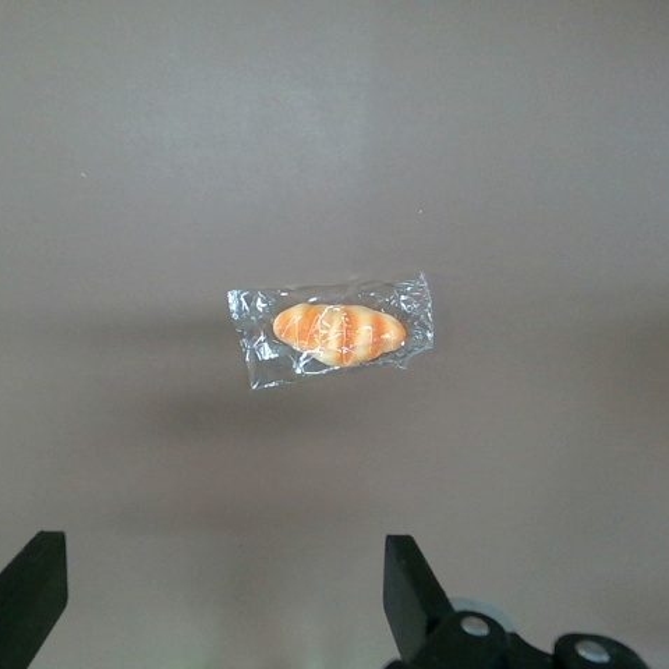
Would you mind estimating how wide the roll is?
A) 6.2 cm
B) 3.8 cm
A) 6.2 cm
The roll length?
A) 27.9 cm
B) 6.2 cm
C) 59.3 cm
D) 13.1 cm
D) 13.1 cm
